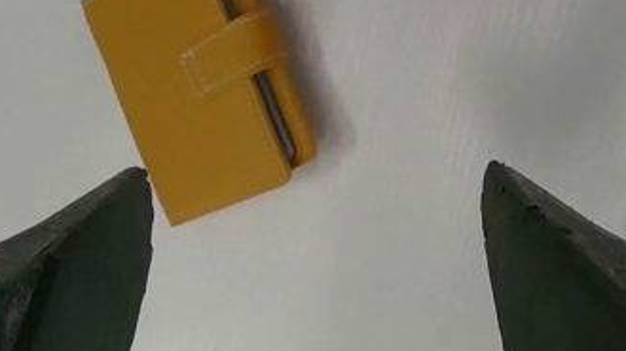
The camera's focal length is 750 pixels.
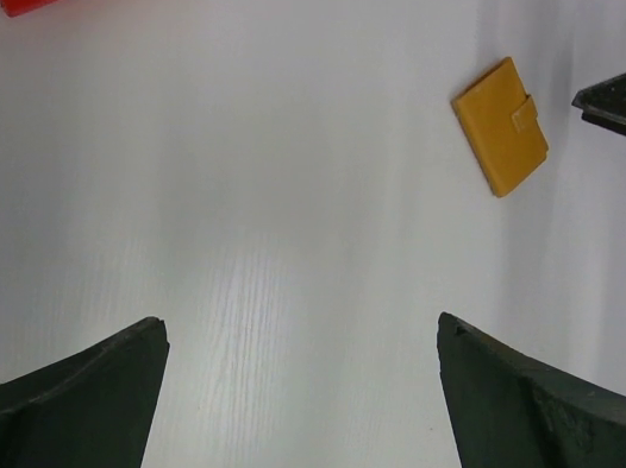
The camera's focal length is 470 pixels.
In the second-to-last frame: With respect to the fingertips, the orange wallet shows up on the left side of the frame.
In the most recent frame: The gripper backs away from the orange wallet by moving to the left.
